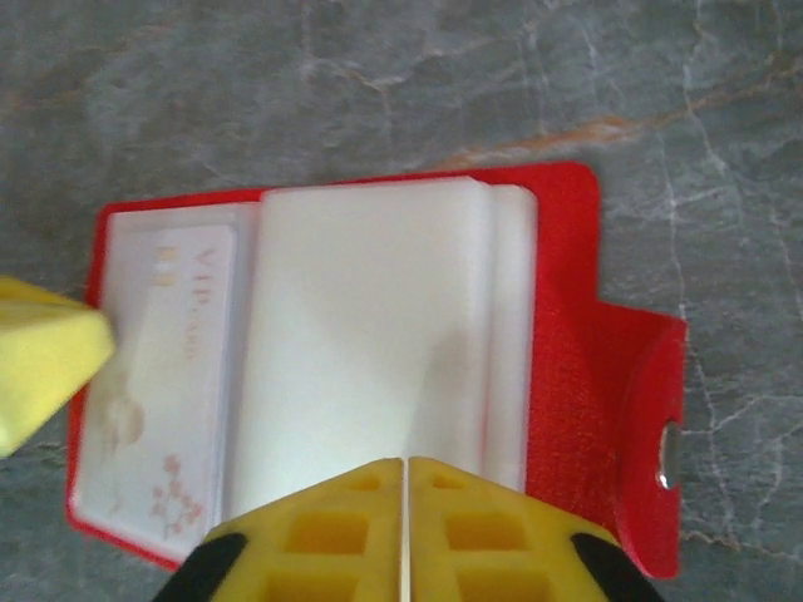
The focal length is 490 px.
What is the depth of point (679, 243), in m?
0.096
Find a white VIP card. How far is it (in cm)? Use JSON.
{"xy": [152, 444], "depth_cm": 13.6}
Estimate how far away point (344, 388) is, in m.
0.109
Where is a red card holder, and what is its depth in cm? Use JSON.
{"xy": [606, 398], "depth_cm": 9.6}
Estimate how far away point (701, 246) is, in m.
0.095
